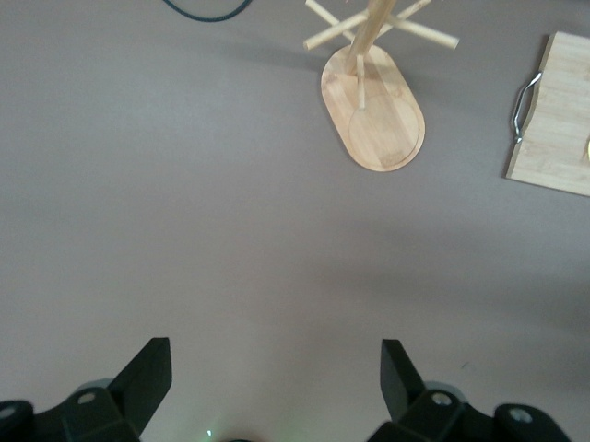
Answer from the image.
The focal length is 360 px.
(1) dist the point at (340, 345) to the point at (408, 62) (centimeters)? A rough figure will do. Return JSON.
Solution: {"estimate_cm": 52}
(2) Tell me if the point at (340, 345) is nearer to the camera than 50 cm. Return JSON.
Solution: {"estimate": false}
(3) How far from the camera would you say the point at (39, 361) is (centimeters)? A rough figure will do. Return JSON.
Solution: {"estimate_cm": 69}
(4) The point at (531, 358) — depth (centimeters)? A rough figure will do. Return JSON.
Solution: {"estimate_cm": 68}
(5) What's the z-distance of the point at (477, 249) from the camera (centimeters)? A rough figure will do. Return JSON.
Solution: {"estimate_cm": 64}
